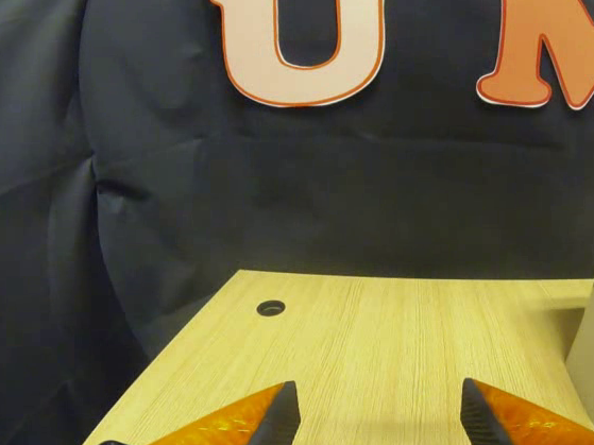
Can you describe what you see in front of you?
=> I see a pale wood-grain table with a small hole near its far left corner, in front of a black fabric backdrop with big cut-out letters hanging at the top. The tips of my gripper, orange and black, show at the bottom, and part of a beige object is at the right edge. The middle of the table is clear.
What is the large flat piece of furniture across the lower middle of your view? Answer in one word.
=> Table
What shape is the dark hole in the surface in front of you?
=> The hole is round.
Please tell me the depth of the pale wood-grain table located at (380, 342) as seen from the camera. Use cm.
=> 52.4
